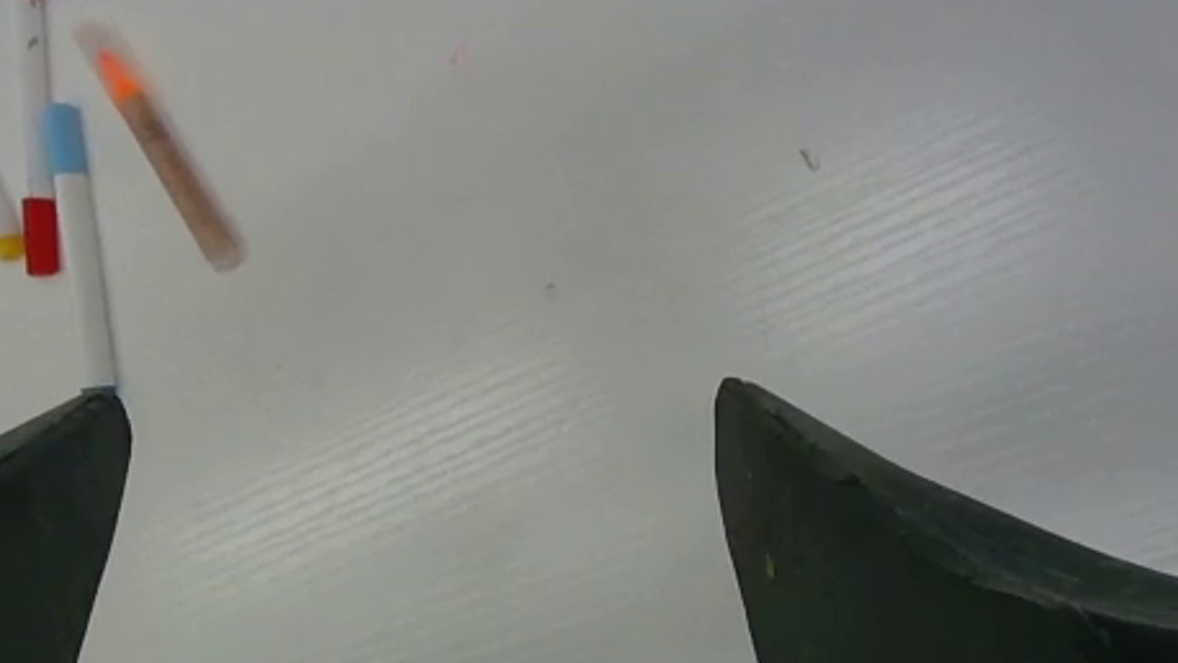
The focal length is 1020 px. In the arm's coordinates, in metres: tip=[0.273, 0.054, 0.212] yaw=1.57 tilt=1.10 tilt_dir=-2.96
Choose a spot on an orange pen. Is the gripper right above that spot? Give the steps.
Orange pen: pixel (106, 55)
Spot straight below the gripper: (642, 446)
Error right in the picture ≈ -0.204 m
Error up in the picture ≈ 0.159 m
Picture right, in the arm's axes = (cos(yaw), sin(yaw)) = (cos(1.57), sin(1.57)) = (0.001, 1.000)
Picture up, in the arm's axes = (-sin(yaw), cos(yaw)) = (-1.000, 0.001)
Move = error right · picture right + error up · picture up = -0.204 · (0.001, 1.000) + 0.159 · (-1.000, 0.001) = (-0.159, -0.204) m
Goal = tip + move = (0.273, 0.054) + (-0.159, -0.204) = (0.114, -0.150) m
Length of the move = √((-0.159)² + (-0.204)²) = 0.259 m
Lined up (within 0.02 m)? 0.259 ≥ 0.02, so no
